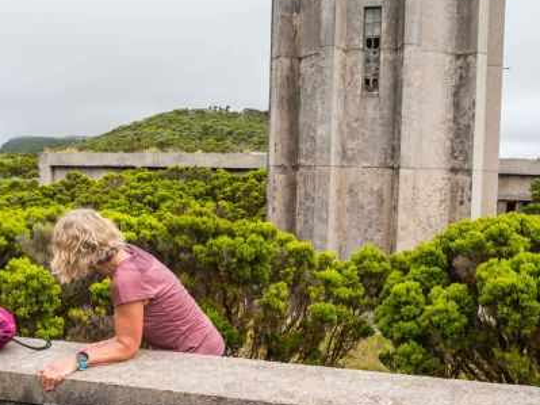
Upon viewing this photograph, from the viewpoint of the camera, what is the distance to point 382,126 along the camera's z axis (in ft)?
36.0

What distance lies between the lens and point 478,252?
619 cm

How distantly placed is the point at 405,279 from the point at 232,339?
5.74ft

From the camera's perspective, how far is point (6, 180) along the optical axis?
35299 mm

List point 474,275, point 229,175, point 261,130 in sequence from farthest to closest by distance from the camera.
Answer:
1. point 261,130
2. point 229,175
3. point 474,275

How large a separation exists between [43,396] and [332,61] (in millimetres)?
8499

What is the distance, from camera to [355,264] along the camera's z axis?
719 centimetres

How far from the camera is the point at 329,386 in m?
3.06

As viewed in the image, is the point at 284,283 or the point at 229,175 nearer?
the point at 284,283

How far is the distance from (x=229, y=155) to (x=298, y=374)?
22.3 metres

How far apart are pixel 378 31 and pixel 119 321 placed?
852cm

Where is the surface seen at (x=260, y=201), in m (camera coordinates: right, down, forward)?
(-0.25, -0.03, 19.00)

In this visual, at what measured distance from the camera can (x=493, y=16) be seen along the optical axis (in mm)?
11470

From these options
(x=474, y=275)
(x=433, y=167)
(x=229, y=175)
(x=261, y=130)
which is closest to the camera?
(x=474, y=275)

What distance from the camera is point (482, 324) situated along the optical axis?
18.4ft

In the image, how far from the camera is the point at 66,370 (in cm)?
319

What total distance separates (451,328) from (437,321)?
119mm

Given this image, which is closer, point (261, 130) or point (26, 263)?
point (26, 263)

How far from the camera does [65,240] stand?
367 centimetres

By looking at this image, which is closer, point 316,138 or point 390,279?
point 390,279

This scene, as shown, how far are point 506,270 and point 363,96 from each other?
613cm

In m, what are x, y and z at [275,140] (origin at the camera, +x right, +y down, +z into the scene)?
(0.09, -1.04, 11.81)

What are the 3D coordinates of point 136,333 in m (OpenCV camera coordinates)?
(-0.67, 0.66, 3.50)
